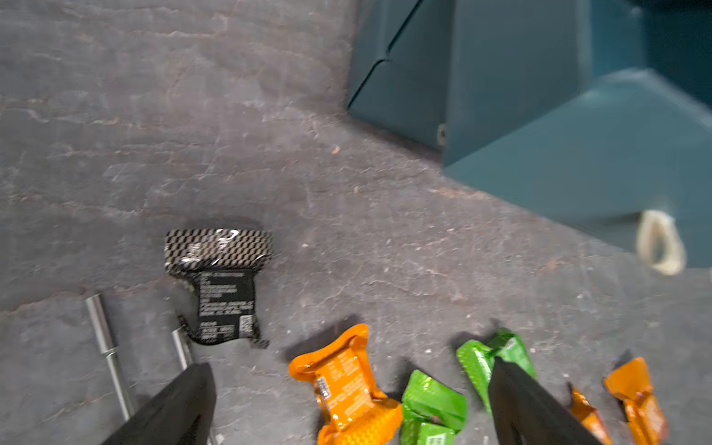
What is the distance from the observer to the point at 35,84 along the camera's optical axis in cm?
19.6

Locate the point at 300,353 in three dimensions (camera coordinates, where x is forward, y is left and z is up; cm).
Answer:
(23.0, 4.2, -9.1)

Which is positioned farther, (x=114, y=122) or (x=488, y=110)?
(x=114, y=122)

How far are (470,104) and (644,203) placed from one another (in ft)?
0.264

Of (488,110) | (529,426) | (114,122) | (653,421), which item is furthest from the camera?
(653,421)

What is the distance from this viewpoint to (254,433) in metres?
0.205

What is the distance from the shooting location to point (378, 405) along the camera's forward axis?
0.234 m

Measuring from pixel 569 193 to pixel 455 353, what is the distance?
0.202m

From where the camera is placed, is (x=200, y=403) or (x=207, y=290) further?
(x=207, y=290)

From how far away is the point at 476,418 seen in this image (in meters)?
0.282

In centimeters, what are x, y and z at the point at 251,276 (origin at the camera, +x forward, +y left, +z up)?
(21.2, 7.3, -3.5)

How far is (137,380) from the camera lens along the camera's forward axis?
7.27 inches

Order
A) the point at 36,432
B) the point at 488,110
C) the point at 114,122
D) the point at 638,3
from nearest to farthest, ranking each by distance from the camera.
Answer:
the point at 488,110 → the point at 36,432 → the point at 114,122 → the point at 638,3

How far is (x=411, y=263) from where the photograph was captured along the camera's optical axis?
0.291m

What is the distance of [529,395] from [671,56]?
0.272 m

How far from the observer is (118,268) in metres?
0.193

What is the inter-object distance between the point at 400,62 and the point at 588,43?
0.549 ft

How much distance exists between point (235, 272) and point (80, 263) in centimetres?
9.1

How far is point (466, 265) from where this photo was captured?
32.0 cm

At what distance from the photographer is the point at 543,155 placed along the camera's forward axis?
0.351 ft

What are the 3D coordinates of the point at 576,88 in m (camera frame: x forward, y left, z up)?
(0.082, -0.058, 0.033)

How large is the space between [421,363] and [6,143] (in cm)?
32.9

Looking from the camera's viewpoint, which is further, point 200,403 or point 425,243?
point 425,243
